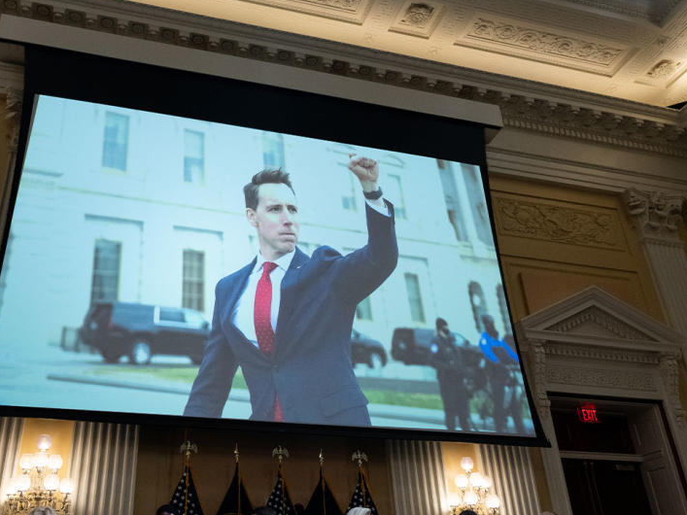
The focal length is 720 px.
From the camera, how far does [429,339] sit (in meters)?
7.16

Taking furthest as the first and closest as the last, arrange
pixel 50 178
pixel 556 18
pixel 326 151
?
pixel 556 18 → pixel 326 151 → pixel 50 178

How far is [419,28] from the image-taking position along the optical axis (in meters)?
9.21

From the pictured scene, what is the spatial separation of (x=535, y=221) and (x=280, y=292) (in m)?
3.94

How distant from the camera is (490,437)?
273 inches

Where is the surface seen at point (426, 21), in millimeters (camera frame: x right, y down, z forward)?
(1003, -2935, 9112)

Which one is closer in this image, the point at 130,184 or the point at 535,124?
the point at 130,184

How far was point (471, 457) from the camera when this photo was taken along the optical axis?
23.3 ft

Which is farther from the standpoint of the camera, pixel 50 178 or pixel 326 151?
pixel 326 151

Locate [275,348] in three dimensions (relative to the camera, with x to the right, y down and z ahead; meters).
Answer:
(-0.62, 0.81, 6.41)

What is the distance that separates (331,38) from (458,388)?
4709 millimetres

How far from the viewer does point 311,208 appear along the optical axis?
7.26 m

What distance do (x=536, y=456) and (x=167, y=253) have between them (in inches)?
165

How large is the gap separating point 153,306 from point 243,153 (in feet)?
6.67

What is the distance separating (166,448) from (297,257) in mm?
2140

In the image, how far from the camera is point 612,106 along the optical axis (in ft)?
32.5

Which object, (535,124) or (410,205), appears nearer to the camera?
(410,205)

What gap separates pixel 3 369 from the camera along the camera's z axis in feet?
18.1

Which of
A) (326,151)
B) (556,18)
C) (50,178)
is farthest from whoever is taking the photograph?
(556,18)

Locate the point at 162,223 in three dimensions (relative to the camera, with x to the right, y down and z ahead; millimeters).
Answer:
(-1705, -326, 6607)

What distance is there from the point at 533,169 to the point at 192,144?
4.50 m

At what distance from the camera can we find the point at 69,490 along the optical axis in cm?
551

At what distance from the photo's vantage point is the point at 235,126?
7.52 meters
